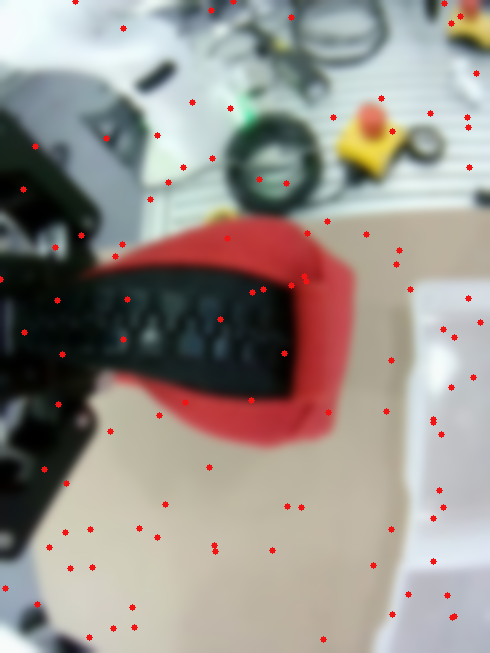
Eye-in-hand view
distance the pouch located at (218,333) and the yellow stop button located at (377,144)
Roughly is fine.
47 centimetres

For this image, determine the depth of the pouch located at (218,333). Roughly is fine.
7 centimetres

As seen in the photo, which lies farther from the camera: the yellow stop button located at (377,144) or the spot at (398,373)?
the yellow stop button located at (377,144)

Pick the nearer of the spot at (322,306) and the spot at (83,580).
the spot at (322,306)

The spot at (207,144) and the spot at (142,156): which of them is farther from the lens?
the spot at (142,156)

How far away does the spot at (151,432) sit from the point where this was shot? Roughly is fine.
39 centimetres

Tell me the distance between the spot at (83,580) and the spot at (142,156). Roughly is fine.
70 centimetres

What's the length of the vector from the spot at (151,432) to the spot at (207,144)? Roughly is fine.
42 centimetres

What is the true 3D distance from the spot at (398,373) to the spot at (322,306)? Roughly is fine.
26 centimetres

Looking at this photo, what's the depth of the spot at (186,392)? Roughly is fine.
8 centimetres

